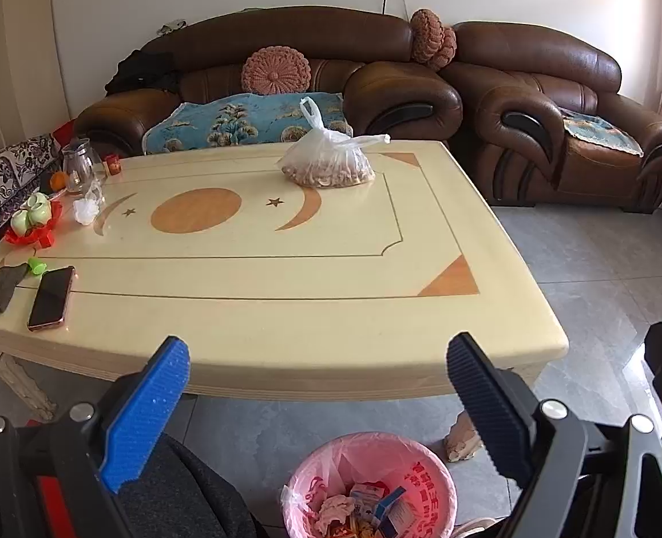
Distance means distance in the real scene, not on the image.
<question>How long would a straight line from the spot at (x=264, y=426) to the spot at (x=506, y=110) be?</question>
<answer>Somewhere around 57.9 in.</answer>
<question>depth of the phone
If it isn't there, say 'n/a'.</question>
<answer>Depth: 18.8 in.</answer>
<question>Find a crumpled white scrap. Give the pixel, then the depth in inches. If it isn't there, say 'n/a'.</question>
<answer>(x=85, y=208), 26.1 in</answer>
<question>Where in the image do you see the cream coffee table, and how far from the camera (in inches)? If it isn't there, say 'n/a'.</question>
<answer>(x=264, y=277), 21.4 in</answer>
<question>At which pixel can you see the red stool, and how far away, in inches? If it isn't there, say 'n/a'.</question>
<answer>n/a</answer>
